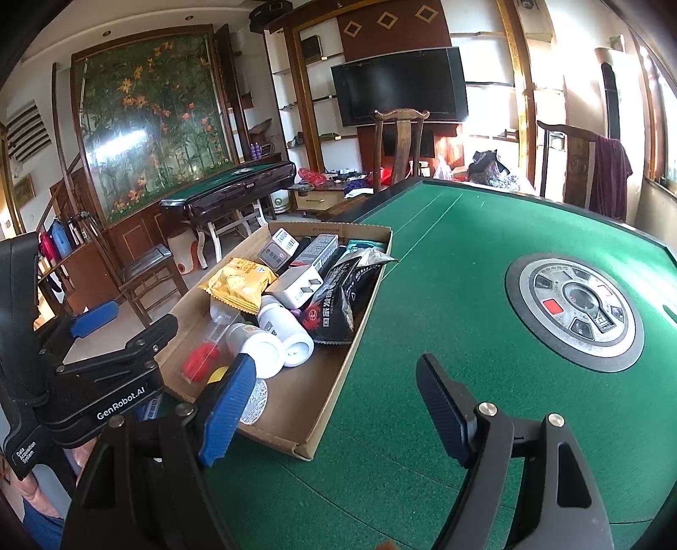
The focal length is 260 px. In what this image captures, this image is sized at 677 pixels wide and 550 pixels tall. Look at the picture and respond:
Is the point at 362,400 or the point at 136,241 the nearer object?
the point at 362,400

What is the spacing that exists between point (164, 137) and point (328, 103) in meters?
1.86

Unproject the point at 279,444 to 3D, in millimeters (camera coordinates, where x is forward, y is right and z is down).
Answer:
(125, -32, 88)

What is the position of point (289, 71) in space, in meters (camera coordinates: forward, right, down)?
(2.177, -0.531, -2.448)

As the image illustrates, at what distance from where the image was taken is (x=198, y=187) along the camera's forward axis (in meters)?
1.73

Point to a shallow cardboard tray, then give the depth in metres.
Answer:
(356, 339), 0.202 metres

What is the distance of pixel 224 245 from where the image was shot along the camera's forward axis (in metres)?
2.47

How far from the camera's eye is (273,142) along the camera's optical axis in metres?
3.01

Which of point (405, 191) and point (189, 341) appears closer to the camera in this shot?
point (189, 341)

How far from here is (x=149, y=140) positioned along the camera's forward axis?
1967 millimetres

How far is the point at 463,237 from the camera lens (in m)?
0.38

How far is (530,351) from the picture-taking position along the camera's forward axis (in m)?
0.19

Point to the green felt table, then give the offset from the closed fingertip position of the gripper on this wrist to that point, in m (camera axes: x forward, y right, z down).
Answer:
[466,254], offset (0.209, 0.185, -0.083)

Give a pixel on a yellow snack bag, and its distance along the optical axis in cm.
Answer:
(239, 281), 25.4 cm

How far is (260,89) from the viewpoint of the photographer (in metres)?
2.58

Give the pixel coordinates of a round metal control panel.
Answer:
[576,313]

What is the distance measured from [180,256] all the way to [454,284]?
246.3 cm

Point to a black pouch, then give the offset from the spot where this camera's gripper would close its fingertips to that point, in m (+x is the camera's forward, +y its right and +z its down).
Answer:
(339, 296), offset (0.101, 0.002, -0.028)

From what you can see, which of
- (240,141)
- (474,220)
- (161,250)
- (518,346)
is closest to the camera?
(518,346)

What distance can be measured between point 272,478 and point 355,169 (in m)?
2.89

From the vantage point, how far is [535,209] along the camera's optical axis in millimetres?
449

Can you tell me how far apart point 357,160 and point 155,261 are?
7.119ft
